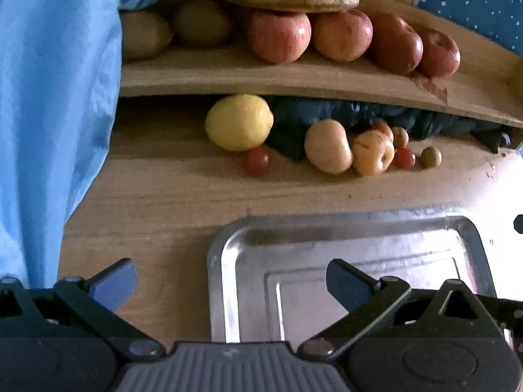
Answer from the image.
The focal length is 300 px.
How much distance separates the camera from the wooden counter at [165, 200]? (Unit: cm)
The wooden counter at [165, 200] sits about 25.9 cm away.
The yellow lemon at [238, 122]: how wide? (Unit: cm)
About 6.4 cm.
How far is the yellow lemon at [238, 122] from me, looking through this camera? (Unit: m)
It's roughly 0.256 m from the lens.
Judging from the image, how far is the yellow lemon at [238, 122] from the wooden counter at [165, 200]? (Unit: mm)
95 mm
